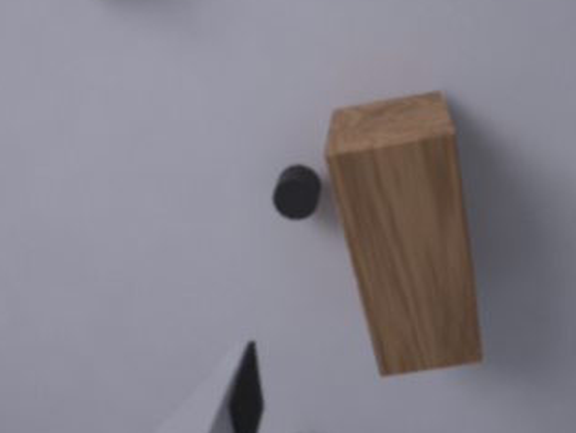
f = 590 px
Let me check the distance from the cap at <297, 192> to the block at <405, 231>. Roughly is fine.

roughly 5 centimeters

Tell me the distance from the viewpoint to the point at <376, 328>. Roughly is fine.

roughly 20 centimeters

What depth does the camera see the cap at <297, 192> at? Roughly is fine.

roughly 21 centimeters

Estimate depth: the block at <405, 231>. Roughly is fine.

roughly 18 centimeters

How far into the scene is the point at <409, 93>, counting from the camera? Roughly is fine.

roughly 20 centimeters

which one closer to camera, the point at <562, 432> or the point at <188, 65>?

the point at <188, 65>

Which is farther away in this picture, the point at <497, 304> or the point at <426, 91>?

the point at <497, 304>

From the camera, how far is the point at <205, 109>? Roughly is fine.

roughly 21 centimeters

